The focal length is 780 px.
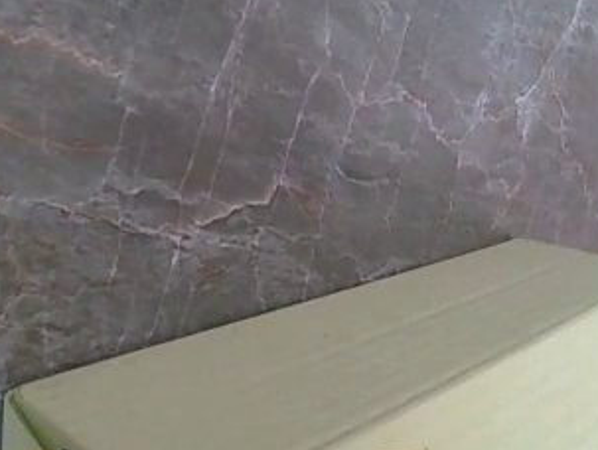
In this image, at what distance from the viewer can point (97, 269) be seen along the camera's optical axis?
11.9cm

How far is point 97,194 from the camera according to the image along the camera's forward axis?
0.374ft

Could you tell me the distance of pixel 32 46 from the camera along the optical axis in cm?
9.8

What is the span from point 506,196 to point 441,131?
0.136 feet

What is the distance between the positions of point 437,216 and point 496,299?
2.5 centimetres

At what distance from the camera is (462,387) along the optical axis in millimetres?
129

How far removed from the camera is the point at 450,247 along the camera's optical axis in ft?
0.642

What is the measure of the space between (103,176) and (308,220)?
0.163 feet

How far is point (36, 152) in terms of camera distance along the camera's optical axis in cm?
10.4

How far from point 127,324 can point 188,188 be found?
25 millimetres

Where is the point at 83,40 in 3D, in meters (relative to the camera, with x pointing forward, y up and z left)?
(0.103, 0.025, 0.030)

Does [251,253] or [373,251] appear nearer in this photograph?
[251,253]

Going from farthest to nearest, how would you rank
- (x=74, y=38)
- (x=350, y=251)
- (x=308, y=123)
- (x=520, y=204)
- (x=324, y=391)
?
(x=520, y=204), (x=350, y=251), (x=308, y=123), (x=324, y=391), (x=74, y=38)

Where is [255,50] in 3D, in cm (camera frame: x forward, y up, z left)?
(12.7, 2.9, 0.7)

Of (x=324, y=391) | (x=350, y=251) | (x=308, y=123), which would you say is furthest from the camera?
(x=350, y=251)

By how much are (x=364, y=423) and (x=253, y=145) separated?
5.0cm

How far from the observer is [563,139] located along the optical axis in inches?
8.62

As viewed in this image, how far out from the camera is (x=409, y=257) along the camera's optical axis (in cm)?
18.3

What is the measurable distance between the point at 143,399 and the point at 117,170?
0.112ft

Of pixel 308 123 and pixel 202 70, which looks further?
pixel 308 123

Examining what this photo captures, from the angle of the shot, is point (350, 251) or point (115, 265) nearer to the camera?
point (115, 265)

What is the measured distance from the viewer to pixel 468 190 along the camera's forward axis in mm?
192

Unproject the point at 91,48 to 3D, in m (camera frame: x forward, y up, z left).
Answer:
(0.105, 0.025, 0.029)
